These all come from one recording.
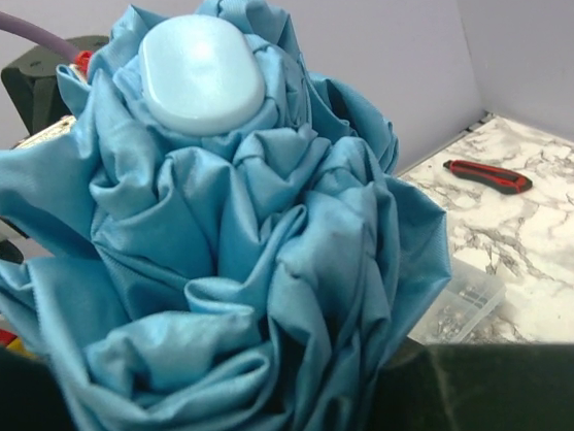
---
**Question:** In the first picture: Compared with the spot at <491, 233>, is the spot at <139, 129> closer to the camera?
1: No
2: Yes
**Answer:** 2

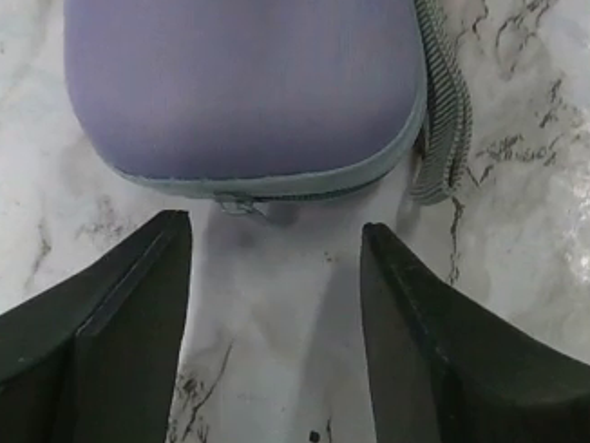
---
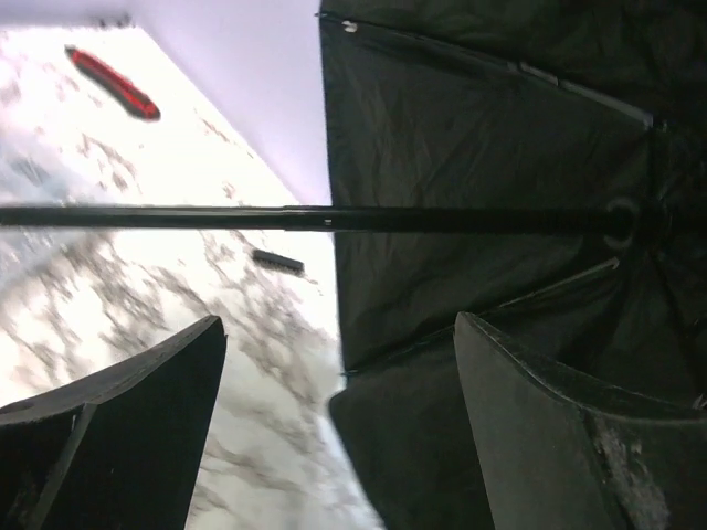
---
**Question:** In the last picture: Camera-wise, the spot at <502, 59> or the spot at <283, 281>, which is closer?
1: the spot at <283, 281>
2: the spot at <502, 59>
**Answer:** 2

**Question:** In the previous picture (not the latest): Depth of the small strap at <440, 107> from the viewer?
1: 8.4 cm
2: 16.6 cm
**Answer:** 2

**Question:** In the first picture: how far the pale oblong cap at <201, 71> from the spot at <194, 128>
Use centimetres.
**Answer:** 1.3 cm

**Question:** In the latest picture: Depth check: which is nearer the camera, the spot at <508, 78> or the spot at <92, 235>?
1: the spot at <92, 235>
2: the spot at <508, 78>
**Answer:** 2

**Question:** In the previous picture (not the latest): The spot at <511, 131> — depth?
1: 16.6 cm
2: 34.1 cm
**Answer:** 1

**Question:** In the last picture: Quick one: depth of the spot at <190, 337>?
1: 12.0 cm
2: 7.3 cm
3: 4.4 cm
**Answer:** 1

